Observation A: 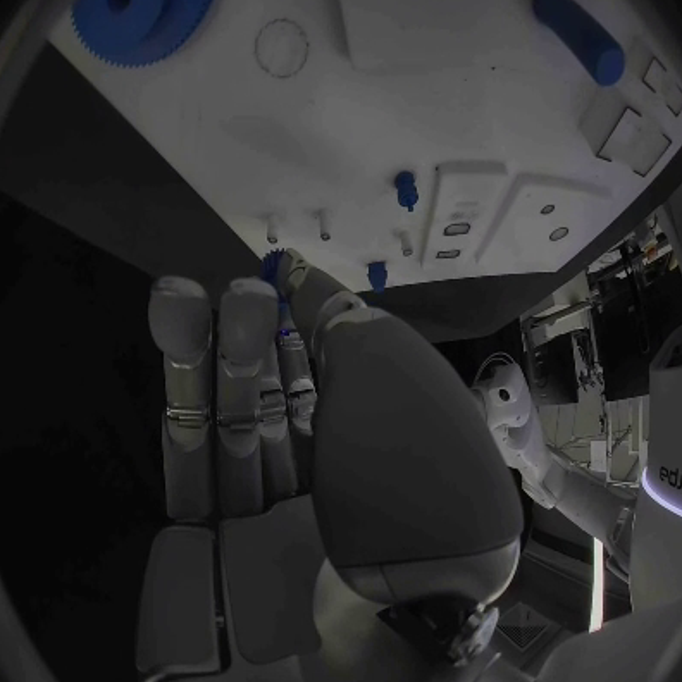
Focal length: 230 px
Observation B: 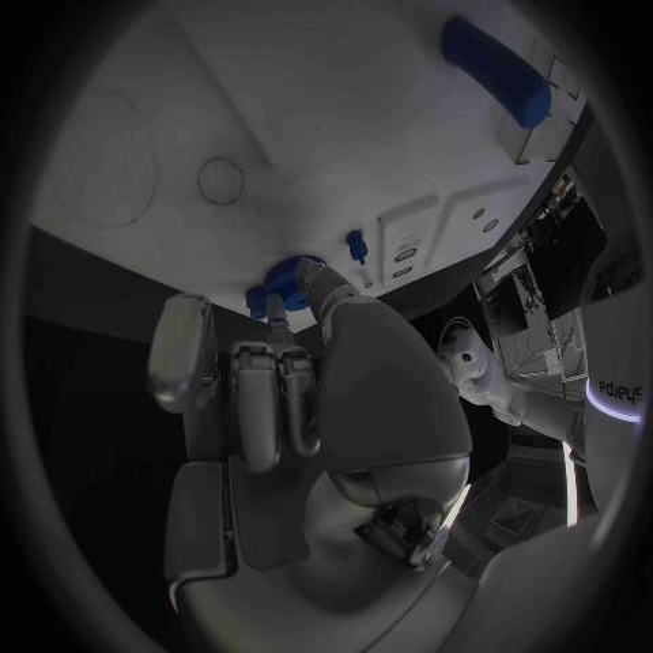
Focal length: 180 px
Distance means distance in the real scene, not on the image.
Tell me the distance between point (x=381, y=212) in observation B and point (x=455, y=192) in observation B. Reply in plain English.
Measured in 3D, the distance from point (x=381, y=212) in observation B to point (x=455, y=192) in observation B is 2.7 in.
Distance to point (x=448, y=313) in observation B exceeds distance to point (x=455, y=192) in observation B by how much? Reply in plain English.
Measured from the camera, point (x=448, y=313) in observation B sits behind point (x=455, y=192) in observation B by 41.1 in.
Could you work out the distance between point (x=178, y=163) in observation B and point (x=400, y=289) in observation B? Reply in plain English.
Measured point to point, point (x=178, y=163) in observation B and point (x=400, y=289) in observation B are 11.9 in apart.
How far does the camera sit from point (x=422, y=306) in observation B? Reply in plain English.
From where the picture was taken, point (x=422, y=306) in observation B is about 18.3 in away.
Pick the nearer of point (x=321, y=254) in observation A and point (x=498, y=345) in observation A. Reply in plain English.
Between point (x=321, y=254) in observation A and point (x=498, y=345) in observation A, the one closer to the camera is point (x=321, y=254) in observation A.
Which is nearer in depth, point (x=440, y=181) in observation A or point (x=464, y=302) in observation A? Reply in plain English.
Of point (x=440, y=181) in observation A and point (x=464, y=302) in observation A, nearest the camera position is point (x=440, y=181) in observation A.
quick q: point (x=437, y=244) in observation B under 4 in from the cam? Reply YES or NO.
NO.
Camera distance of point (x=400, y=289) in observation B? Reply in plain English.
From the look of it, point (x=400, y=289) in observation B is 11.2 in from the camera.
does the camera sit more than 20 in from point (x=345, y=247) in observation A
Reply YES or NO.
NO.
